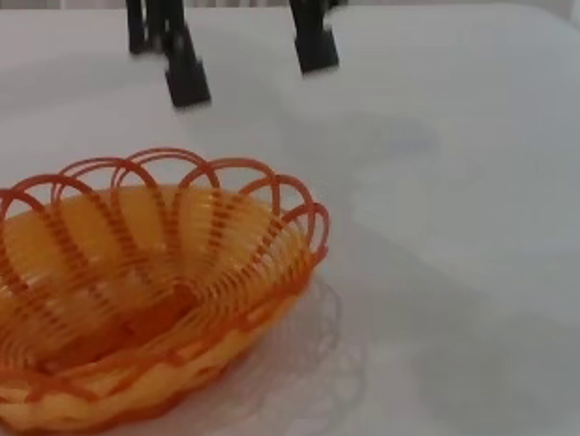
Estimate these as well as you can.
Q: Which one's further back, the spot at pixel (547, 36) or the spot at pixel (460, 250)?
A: the spot at pixel (547, 36)
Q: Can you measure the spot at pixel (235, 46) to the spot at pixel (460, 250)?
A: roughly 29.3 centimetres
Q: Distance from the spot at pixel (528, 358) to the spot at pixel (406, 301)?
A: roughly 5.7 centimetres
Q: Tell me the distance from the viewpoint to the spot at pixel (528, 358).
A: roughly 45.0 centimetres
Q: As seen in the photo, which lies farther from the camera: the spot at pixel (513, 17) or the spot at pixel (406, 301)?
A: the spot at pixel (513, 17)
